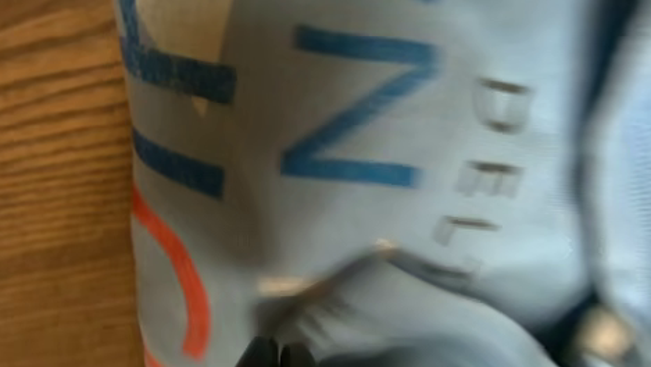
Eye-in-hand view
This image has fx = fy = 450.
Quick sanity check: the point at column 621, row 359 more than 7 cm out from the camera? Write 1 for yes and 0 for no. 1
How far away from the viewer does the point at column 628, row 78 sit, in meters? Approximately 0.122 m
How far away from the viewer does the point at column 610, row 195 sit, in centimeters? Approximately 13.1 cm
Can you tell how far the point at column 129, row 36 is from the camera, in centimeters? Approximately 9.8 cm
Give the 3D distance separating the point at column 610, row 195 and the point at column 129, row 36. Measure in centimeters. Approximately 13.1 cm
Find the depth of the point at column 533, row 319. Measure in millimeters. Approximately 138 mm
